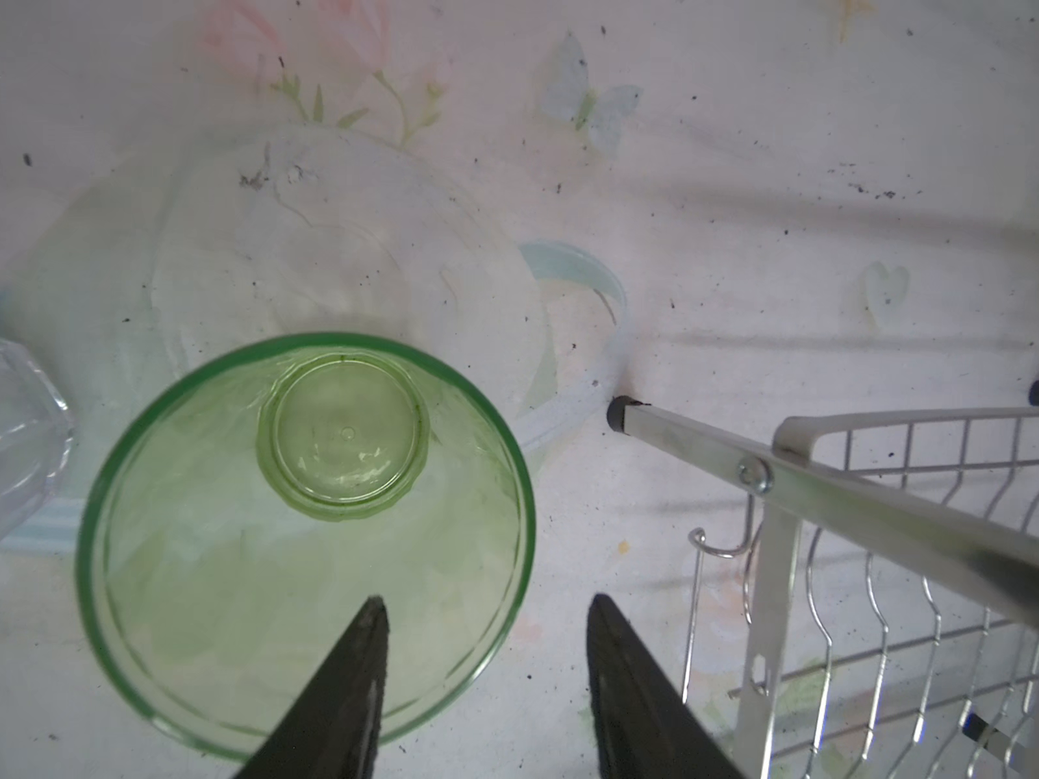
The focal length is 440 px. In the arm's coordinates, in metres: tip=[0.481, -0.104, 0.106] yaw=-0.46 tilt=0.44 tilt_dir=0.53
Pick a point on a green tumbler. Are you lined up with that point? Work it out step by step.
Green tumbler: pixel (308, 533)
Where the gripper would land: (485, 625)
Offset right in the picture ≈ -0.048 m
Offset up in the picture ≈ -0.016 m (measured in the arm's xy plane; from this camera angle, the point appears above the landing spot)
Picture right, in the arm's axes = (cos(yaw), sin(yaw)) = (cos(-0.46), sin(-0.46)) = (0.896, -0.444)
Picture up, in the arm's axes = (-sin(yaw), cos(yaw)) = (0.444, 0.896)
Move = offset right · picture right + offset up · picture up = -0.048 · (0.896, -0.444) + (-0.016) · (0.444, 0.896) = (-0.050, 0.007) m
Target = tip + move = (0.481, -0.104) + (-0.050, 0.007) = (0.431, -0.097) m
Length of the move = √((-0.050)² + 0.007²) = 0.050 m
Lined up (within 0.02 m)? 0.050 ≥ 0.02, so no
